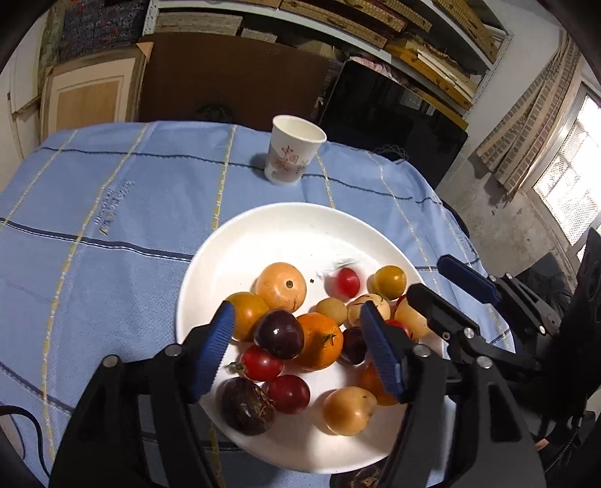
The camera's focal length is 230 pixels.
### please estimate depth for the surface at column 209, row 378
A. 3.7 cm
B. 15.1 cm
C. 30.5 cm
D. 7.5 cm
D.

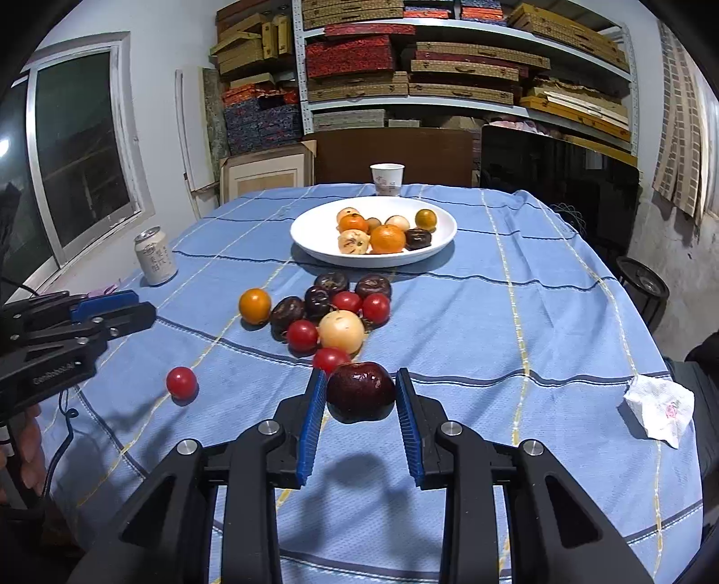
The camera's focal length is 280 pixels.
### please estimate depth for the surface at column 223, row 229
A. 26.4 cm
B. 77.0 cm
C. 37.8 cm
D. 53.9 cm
D.

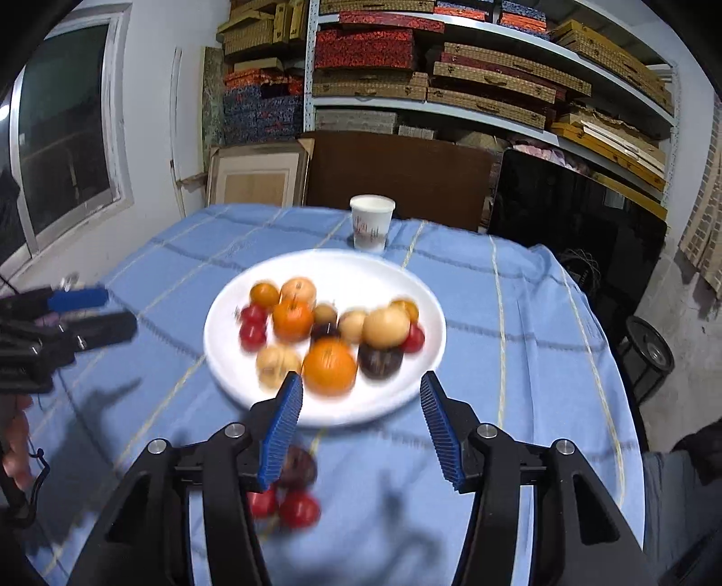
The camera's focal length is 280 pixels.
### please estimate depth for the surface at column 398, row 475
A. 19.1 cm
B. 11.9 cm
A.

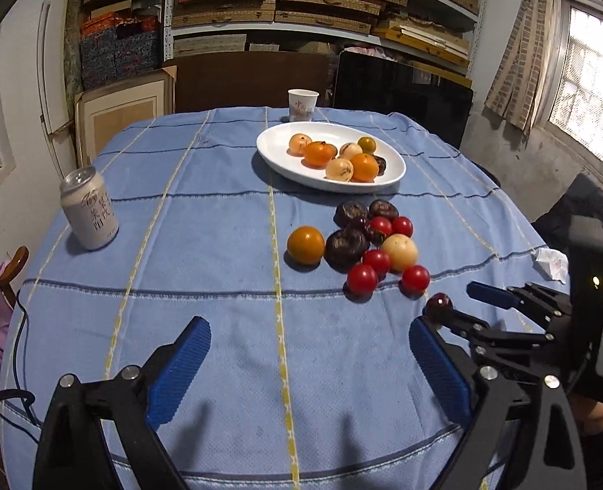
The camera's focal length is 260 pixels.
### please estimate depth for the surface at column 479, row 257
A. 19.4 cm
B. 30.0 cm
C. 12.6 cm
B.

